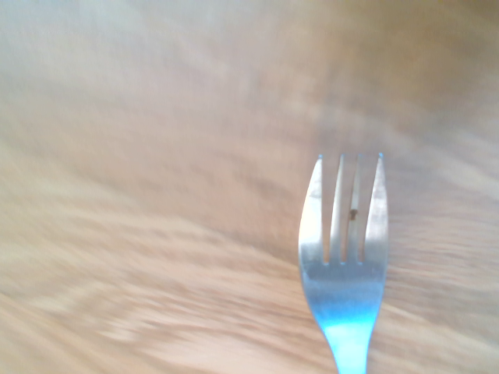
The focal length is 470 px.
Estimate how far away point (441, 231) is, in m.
0.170
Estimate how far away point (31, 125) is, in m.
0.173
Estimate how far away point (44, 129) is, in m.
0.173
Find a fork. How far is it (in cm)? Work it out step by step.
Location: (344, 291)
Edges: (299, 263), (386, 263)
Apparent size = 386 − 299 = 87 px
True size ≈ 3.0 cm
Depth = focal length × true size ÷ apparent size = 470 × 3.0 ÷ 87 = 16.2 cm
